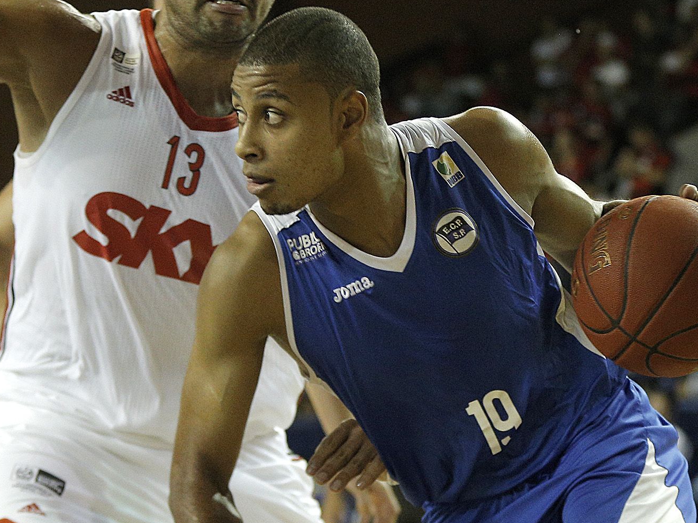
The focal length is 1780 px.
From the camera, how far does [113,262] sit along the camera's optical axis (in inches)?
159

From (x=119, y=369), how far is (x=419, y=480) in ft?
2.67

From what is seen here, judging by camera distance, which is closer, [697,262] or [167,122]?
[697,262]

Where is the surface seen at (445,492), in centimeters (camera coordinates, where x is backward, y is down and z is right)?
(-359, 47, 20)

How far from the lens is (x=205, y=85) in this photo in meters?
4.16

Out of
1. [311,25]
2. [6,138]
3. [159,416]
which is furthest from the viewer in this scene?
[6,138]

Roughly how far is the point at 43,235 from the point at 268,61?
0.99 meters

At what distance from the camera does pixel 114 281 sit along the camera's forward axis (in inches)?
159

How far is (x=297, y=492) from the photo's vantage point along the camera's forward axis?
4.27 m

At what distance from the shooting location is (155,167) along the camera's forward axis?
406 cm

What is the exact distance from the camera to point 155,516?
13.2 ft

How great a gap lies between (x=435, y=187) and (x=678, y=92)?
15376 mm

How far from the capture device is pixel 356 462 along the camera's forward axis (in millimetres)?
3607

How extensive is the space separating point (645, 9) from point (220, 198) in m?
18.6

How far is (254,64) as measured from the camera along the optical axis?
3307 millimetres

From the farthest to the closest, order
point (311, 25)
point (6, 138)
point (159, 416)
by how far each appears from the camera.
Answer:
point (6, 138)
point (159, 416)
point (311, 25)

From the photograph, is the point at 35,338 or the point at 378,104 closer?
the point at 378,104

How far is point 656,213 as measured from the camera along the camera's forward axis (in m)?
3.48

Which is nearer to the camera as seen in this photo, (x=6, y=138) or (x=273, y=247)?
(x=273, y=247)

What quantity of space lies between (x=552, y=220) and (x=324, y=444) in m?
0.65

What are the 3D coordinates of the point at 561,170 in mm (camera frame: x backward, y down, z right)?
(-16426, -847, 1968)

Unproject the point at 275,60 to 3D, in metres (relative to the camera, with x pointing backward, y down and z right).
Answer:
(-3.30, -0.37, -0.13)

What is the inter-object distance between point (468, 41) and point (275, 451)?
1938cm
